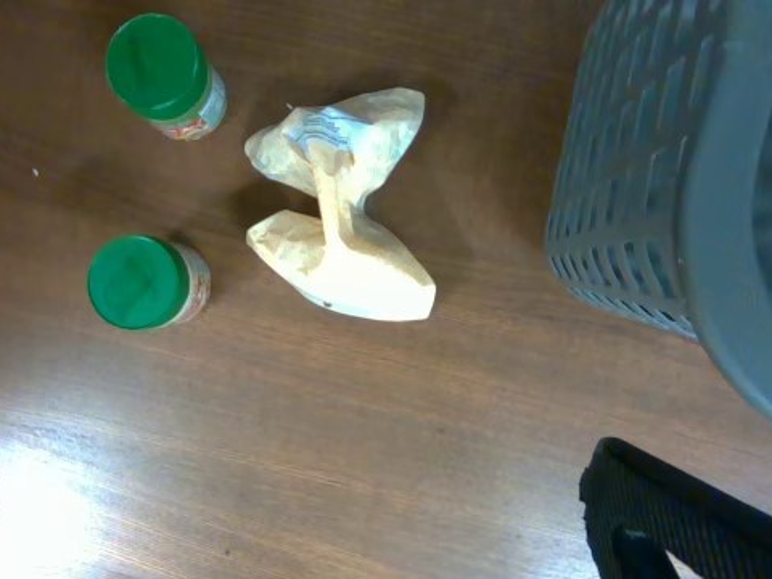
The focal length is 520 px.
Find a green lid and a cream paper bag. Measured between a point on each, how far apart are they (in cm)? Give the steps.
Green lid: pixel (156, 57), depth ≈ 35.3 cm
Cream paper bag: pixel (332, 151), depth ≈ 36.5 cm
Offset in the image plane ≈ 13.5 cm
Depth offset = 36.5 - 35.3 = 1.2 cm
Straight-line distance = sqrt(offset in the image plane^2 + depth offset^2) = sqrt(13.5^2 + 1.2^2) = 13.6 cm
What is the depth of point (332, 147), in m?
0.365
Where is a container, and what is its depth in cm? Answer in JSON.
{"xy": [689, 217], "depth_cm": 13.6}
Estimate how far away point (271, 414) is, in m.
0.431
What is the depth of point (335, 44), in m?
0.427
